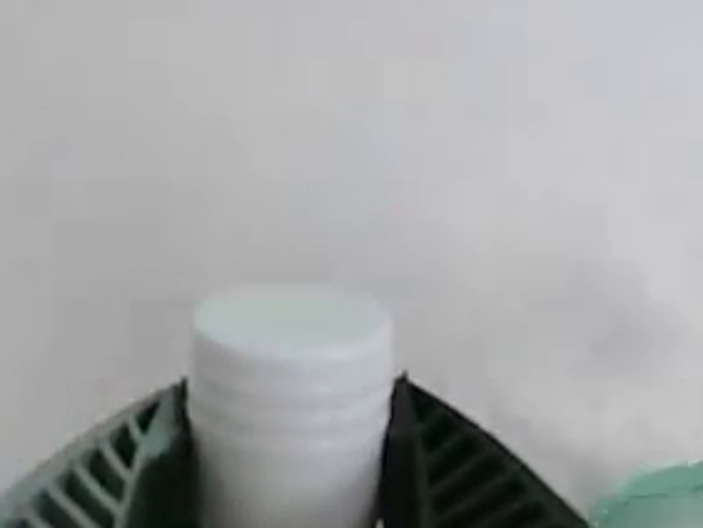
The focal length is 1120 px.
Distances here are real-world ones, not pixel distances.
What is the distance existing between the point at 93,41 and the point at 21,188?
0.184ft

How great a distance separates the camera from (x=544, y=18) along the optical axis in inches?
15.39

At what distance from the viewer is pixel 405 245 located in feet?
1.195

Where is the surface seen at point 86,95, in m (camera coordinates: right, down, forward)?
(-0.088, -0.056, 0.366)

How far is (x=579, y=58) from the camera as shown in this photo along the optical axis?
1.274ft

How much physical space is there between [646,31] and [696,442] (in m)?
0.140

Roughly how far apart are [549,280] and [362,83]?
0.090 metres

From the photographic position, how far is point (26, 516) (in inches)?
4.09

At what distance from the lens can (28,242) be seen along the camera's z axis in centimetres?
35.1

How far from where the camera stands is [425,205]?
369mm

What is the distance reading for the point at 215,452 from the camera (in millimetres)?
122

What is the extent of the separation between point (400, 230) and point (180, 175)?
0.073 meters

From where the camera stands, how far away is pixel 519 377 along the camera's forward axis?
0.356 metres

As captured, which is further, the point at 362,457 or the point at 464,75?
the point at 464,75

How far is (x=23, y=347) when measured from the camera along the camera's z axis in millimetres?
342

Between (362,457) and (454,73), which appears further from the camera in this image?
(454,73)

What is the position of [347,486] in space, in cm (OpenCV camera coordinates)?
(0.0, 2.4, 12.2)

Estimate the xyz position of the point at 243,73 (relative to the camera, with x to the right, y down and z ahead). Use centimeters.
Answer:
(-3.6, -6.4, 37.4)

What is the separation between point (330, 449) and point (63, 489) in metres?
0.028

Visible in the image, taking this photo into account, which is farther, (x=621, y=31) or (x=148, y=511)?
(x=621, y=31)

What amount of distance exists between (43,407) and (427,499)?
24.8 cm
